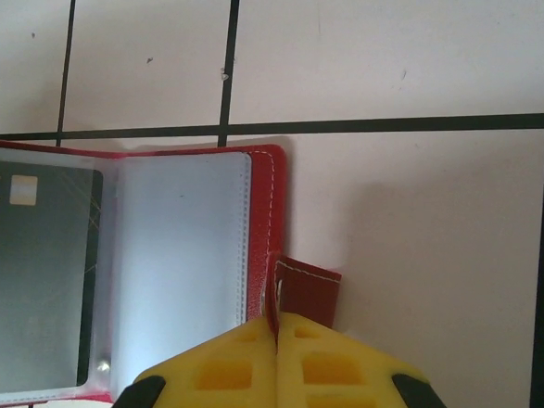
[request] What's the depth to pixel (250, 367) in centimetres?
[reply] around 6.9 centimeters
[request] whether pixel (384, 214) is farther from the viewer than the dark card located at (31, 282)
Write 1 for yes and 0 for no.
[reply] 0
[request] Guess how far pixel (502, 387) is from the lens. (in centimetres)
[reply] around 9.2 centimeters
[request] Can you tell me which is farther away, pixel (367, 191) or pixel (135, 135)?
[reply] pixel (135, 135)
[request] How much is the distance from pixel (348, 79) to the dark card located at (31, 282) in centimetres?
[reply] around 13.4 centimeters
